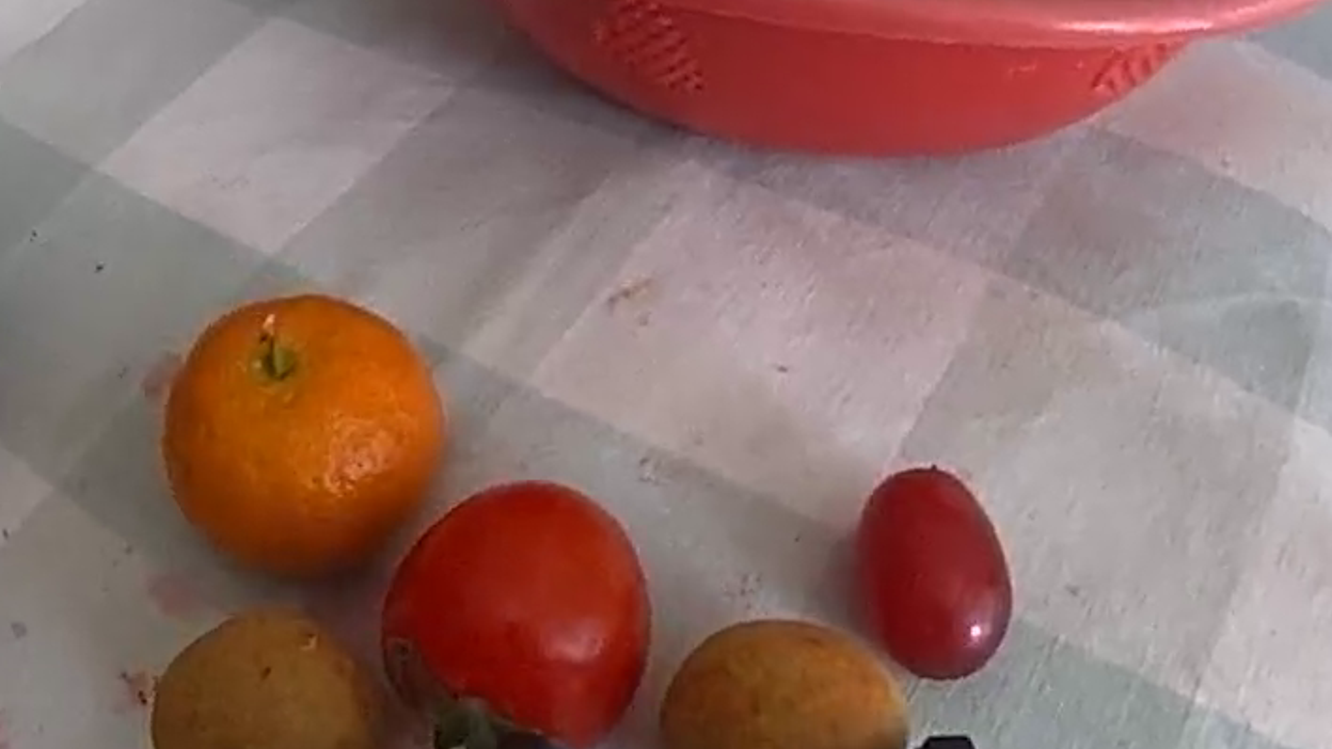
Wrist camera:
Is the small oblong red tomato @ (930, 574) more than 4 cm wide from edge to edge? True or false? -> false
The location of the brown-green fruit @ (777, 727): how do I move the small oblong red tomato @ (930, 574) there, using the camera's left/right, up/down and forward/back? Round it. -> left 2 cm; down 1 cm; back 2 cm
